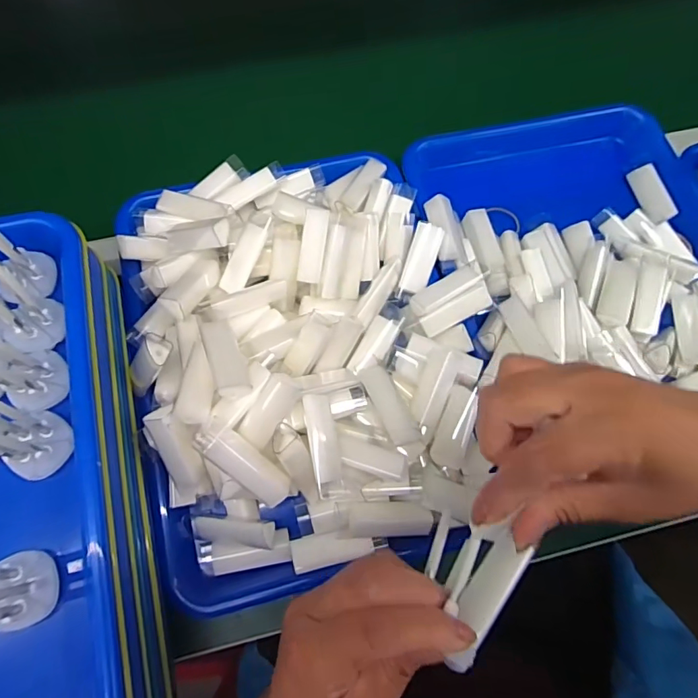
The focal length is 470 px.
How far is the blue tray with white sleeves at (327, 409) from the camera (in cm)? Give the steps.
Edges: (302, 168), (302, 591)
Real span ≈ 30.9 cm
Span in pixels = 591 - 168 = 423 px
Depth = focal length × real span / span in pixels = 470 × 30.9 / 423 = 34.3 cm
